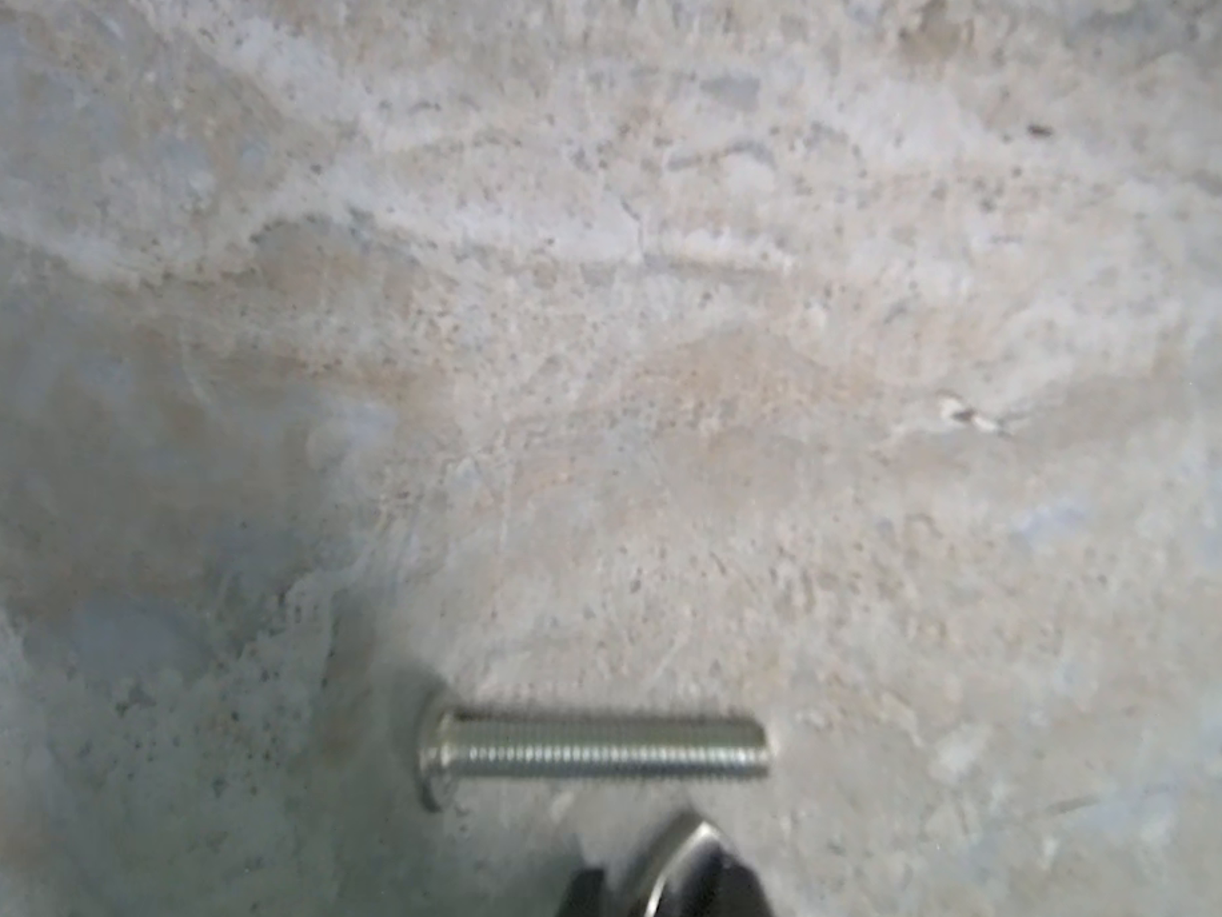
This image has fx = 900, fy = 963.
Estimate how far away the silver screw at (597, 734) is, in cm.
9.9
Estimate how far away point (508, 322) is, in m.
0.10
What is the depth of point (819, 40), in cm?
9.2
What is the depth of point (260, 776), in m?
0.11
